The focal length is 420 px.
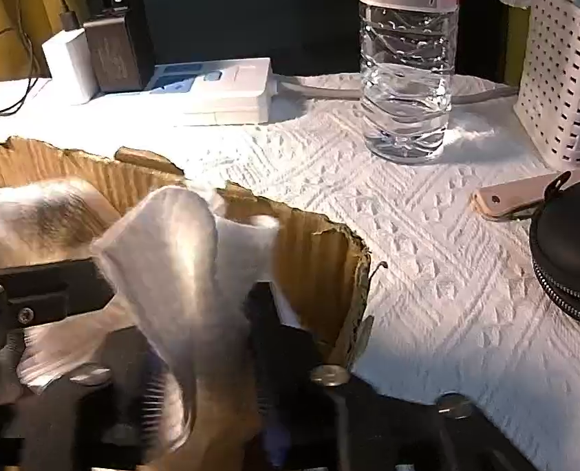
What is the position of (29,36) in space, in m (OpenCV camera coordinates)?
(-0.362, -0.279, 0.468)

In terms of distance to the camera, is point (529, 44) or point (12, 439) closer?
point (12, 439)

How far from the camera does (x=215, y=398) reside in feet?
0.341

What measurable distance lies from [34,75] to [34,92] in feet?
0.648

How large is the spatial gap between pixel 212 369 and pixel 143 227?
0.128 ft

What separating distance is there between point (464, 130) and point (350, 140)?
9.2cm

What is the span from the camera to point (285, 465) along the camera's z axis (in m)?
0.071

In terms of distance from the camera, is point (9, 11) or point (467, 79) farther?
point (9, 11)

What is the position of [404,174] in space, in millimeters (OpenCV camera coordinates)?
(75, -38, 267)

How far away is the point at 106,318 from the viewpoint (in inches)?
5.11

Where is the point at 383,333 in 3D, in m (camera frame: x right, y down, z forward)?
(0.044, 0.045, 0.188)

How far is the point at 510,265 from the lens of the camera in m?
0.210

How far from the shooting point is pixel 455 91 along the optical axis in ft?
1.092

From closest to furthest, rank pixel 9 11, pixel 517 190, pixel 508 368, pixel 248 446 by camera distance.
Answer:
pixel 248 446
pixel 508 368
pixel 517 190
pixel 9 11

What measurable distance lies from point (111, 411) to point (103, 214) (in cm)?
12.1

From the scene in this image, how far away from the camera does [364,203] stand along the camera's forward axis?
9.78 inches

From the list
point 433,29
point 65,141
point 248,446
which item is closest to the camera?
point 248,446

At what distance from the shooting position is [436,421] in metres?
0.073

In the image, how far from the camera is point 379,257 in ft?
0.719

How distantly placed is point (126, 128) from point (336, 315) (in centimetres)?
23.7

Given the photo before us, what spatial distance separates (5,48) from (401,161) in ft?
1.742

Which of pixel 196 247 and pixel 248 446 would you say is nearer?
pixel 196 247

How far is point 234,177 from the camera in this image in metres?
0.268
